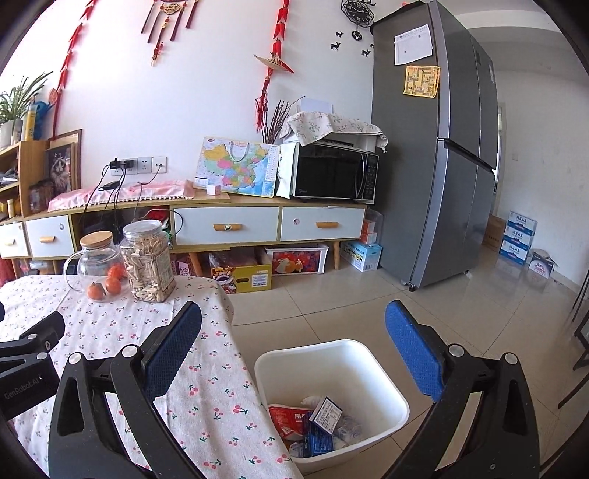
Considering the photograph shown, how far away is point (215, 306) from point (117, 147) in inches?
43.20

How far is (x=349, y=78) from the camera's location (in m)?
1.178

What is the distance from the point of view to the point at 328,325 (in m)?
0.853

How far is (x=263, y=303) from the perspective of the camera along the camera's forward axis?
96.1 cm

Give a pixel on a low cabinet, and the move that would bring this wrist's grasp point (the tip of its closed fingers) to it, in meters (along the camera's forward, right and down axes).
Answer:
(228, 225), offset (0.838, -0.291, -0.103)

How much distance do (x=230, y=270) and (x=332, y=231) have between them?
558 millimetres

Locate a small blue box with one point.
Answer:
(318, 439)

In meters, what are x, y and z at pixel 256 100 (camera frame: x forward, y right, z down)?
(1.013, -0.198, -0.732)

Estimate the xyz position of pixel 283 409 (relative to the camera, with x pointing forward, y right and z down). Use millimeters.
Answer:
(412, -25, 382)

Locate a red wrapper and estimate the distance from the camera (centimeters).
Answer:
(285, 418), 38.8 centimeters

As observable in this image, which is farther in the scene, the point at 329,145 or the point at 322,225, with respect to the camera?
the point at 322,225

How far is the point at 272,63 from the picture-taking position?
952 millimetres

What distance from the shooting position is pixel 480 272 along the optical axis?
139.2cm

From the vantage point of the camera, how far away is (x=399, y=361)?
0.666 meters

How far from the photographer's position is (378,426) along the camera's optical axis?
1.006 ft

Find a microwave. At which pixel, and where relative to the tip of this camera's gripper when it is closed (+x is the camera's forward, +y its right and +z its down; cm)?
(335, 173), offset (89.9, 19.1, -35.1)

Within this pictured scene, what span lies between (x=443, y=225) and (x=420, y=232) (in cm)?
12.9

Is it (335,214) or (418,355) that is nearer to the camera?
(418,355)

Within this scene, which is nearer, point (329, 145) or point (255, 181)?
point (329, 145)

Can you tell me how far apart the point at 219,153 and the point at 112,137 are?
644mm

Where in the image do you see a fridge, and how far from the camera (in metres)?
(434, 154), 0.909 metres

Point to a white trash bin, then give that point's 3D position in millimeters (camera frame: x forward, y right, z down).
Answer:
[383,372], at (340, 161, 240)

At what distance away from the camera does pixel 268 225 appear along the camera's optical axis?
1.039 meters
